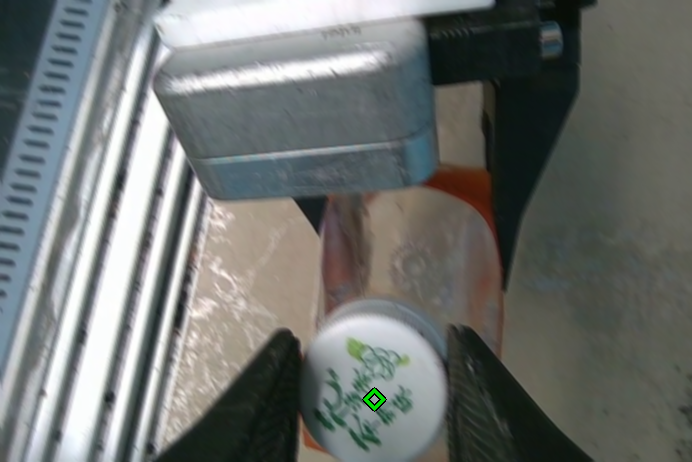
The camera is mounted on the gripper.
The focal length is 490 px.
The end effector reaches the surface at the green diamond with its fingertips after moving 0 centimeters to the left, 0 centimeters down and 1 centimeter back.
